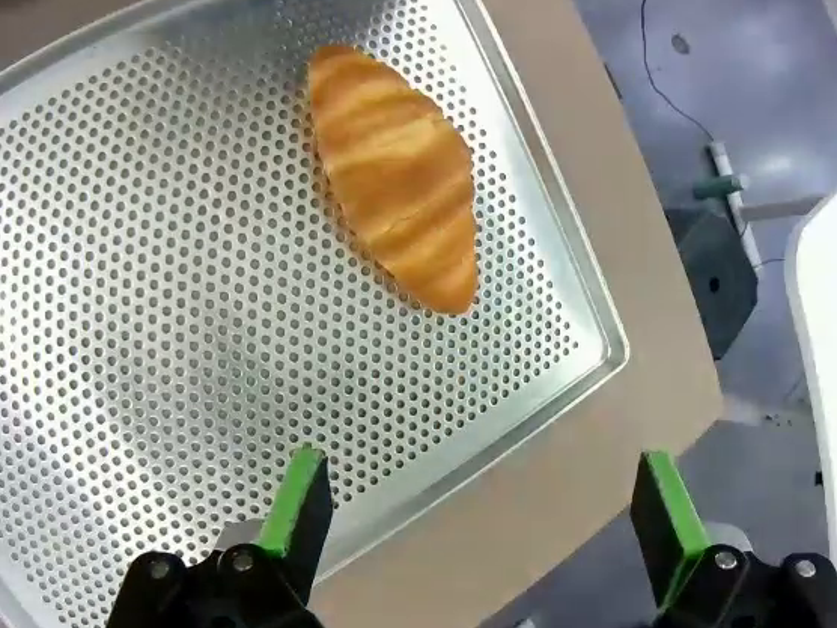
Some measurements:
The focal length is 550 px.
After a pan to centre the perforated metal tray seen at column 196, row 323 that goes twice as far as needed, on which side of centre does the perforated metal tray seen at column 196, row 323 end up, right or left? right
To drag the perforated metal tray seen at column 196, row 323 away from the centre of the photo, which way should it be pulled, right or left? left
